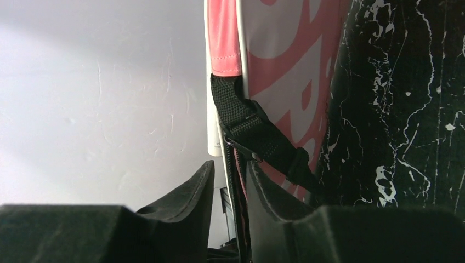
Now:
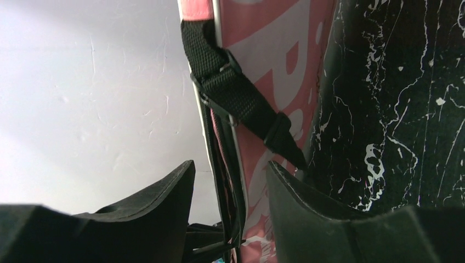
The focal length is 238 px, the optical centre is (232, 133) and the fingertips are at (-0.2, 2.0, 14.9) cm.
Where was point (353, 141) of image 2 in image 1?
[363, 163]
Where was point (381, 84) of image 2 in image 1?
[389, 108]
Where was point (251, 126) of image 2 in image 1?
[275, 163]
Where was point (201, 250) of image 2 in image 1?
out of view
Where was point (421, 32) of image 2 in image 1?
[427, 60]
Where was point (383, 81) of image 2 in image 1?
[391, 106]
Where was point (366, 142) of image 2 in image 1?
[375, 164]
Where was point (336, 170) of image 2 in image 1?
[346, 191]
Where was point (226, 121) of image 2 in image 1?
[249, 158]
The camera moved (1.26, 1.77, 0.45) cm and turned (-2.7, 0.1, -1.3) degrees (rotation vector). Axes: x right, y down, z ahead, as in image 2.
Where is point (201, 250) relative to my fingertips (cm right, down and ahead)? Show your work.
Match in image 1: out of view, so can't triangulate
Depth by eye ~ 28.7 cm
Right of the camera = (x - centre x) * depth / focal length = (201 - 232) * 28.7 / 238 = -3.7 cm
Down from the camera = (y - centre y) * depth / focal length = (250 - 133) * 28.7 / 238 = 14.1 cm
From the fingertips = (right, down, depth) - fingertips = (-3.7, 14.1, 28.7) - (-0.2, 2.0, 14.9) = (-3.5, 12.1, 13.8) cm
Between the fingers? no
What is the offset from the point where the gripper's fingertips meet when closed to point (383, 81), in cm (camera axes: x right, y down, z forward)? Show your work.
Match in image 1: (391, 106)
Lens distortion: small
Without the rotation = (391, 106) rotated by (2.7, -0.1, 1.3) degrees = (392, 98)
Parallax in y = 98 - 81 = 17 px
Pixels from centre = 98 - 133 = -35 px
Depth = (focal length * move down - pixels from centre * move ahead) / parallax = (238 * 1.77 - (-35) * 0.45) / 17 = (421.26 - (-15.75)) / 17 = 437.01 / 17 = 25.7 cm
Right of the camera ~ 16.5 cm
Down from the camera ~ -5.7 cm
From the fingertips = (right, down, depth) - fingertips = (16.5, -5.7, 25.7) - (-0.2, 2.0, 14.9) = (16.7, -7.7, 10.8) cm
Between the fingers? no
